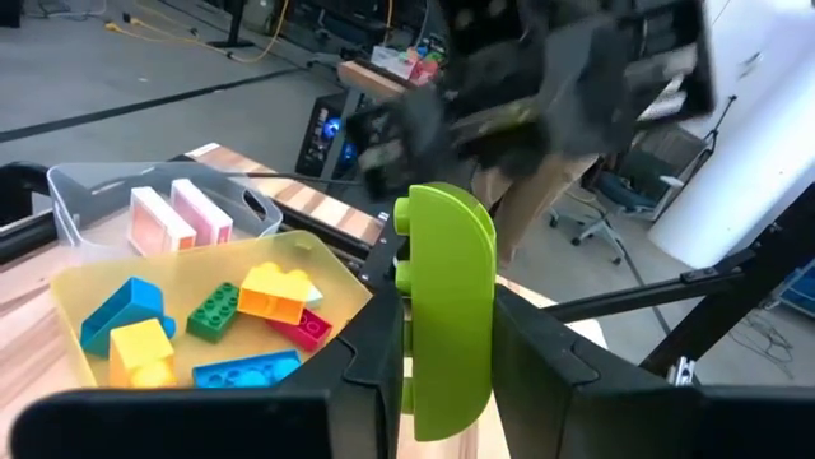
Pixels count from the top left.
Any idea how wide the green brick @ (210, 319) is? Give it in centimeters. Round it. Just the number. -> 4
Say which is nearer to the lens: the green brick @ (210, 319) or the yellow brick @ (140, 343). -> yellow brick
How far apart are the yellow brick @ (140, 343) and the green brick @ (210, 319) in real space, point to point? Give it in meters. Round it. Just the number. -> 0.09
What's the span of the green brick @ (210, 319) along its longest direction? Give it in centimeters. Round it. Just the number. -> 6
